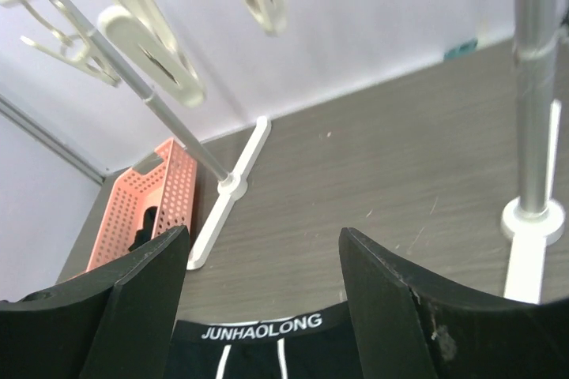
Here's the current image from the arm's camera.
Quick one: in the image, is the underwear at (301, 347) down or up from the small clip at (133, 27)?
A: up
B: down
B
Compared to the underwear at (301, 347), is the small clip at (133, 27) more to the left or to the right in this photo?
A: left
B: right
A
Benchmarked against the underwear at (301, 347), is the small clip at (133, 27) farther or closer from the viewer's standpoint?
A: farther
B: closer
B
